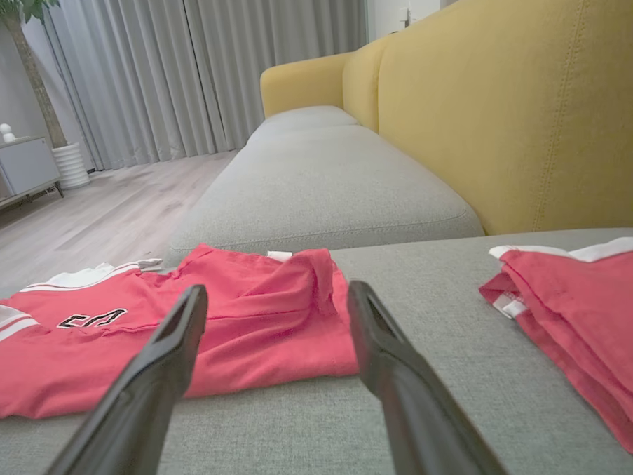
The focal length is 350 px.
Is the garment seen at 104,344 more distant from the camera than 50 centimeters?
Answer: No.
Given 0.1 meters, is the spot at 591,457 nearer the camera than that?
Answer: No.
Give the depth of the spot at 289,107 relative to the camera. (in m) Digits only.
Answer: 2.738
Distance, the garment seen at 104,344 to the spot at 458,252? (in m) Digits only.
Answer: 0.348
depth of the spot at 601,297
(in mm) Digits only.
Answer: 221
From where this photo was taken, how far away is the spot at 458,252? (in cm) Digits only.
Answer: 38.3
